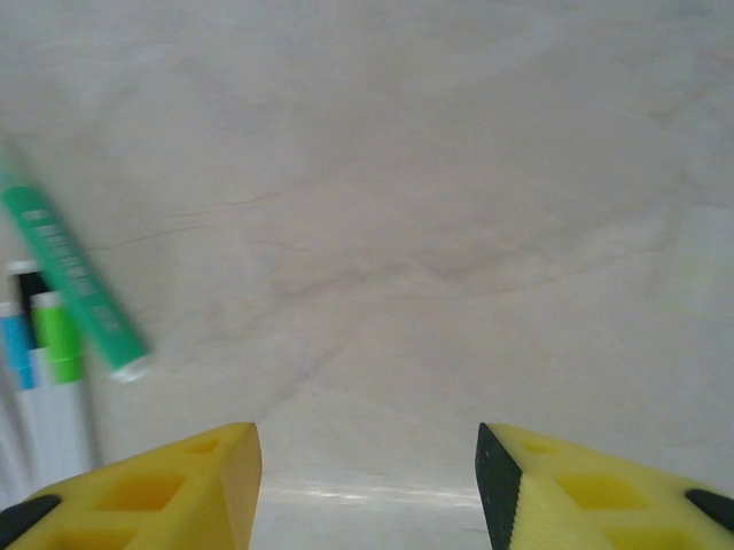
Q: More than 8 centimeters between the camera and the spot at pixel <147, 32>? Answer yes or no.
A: yes
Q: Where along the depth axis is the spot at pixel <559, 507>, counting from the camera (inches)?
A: ~2.3 inches
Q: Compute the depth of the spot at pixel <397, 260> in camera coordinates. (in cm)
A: ~17.4 centimeters
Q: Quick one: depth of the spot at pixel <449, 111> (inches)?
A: ~6.5 inches
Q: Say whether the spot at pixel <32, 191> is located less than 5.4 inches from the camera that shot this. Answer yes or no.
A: no
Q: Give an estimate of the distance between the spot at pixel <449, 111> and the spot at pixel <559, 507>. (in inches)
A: ~5.5 inches
